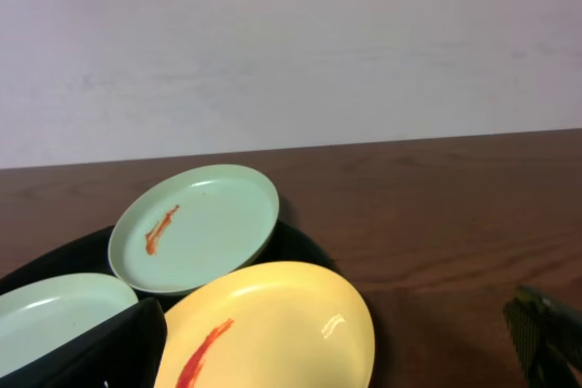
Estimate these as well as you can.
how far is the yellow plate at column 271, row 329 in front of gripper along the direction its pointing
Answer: ~0.132 m
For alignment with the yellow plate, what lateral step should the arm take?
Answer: 0.044 m left
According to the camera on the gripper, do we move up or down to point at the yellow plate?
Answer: down
